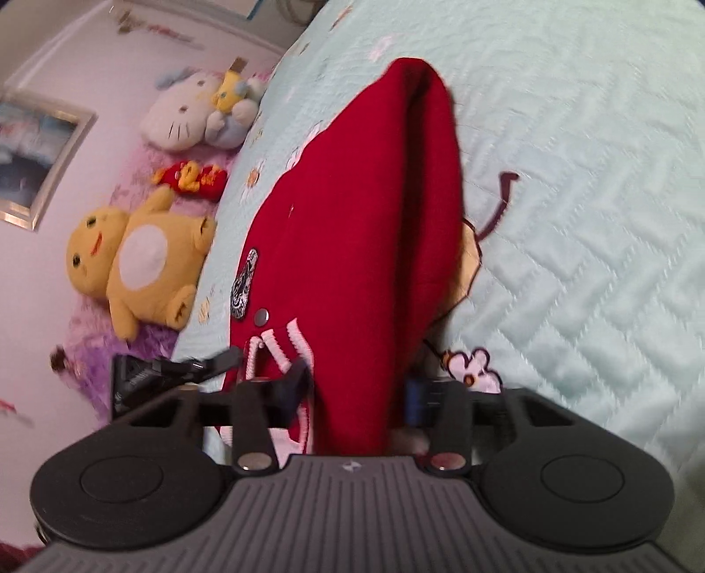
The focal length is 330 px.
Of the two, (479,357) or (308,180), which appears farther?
(308,180)

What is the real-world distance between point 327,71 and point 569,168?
0.543 m

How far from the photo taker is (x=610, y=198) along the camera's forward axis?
0.308ft

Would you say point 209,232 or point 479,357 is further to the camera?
point 209,232

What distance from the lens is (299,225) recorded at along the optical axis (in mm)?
209

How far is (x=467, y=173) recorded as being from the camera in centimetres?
16.4

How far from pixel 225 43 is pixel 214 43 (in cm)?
8.6

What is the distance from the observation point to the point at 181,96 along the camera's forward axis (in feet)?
3.880

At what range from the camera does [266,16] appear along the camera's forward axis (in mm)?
1749

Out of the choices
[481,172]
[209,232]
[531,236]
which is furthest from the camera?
[209,232]

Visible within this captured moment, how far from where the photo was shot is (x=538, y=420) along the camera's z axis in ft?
0.243

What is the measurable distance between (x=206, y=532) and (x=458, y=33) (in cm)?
32.3

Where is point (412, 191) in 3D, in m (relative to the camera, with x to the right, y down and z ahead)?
(0.029, -0.049, 0.161)

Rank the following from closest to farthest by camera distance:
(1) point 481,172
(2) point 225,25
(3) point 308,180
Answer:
(1) point 481,172
(3) point 308,180
(2) point 225,25

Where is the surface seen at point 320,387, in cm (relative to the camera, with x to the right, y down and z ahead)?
(-1.4, 4.0, 12.8)

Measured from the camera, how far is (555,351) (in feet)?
0.333

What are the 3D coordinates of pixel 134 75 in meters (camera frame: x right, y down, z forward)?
(-1.373, -1.326, 1.377)

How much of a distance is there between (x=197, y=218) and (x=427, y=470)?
1221mm

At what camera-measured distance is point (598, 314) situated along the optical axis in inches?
3.58

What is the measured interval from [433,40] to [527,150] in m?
0.193

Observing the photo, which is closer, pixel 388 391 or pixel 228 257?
pixel 388 391

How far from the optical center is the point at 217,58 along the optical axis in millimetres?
1754

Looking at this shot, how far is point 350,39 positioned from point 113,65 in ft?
6.471
